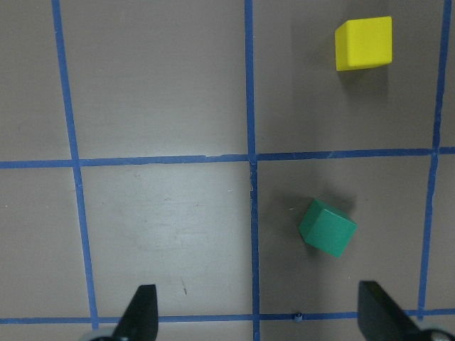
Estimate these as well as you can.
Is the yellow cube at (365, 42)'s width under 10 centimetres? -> yep
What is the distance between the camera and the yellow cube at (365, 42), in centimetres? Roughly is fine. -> 37 centimetres
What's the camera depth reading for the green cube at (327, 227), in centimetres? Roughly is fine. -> 41 centimetres
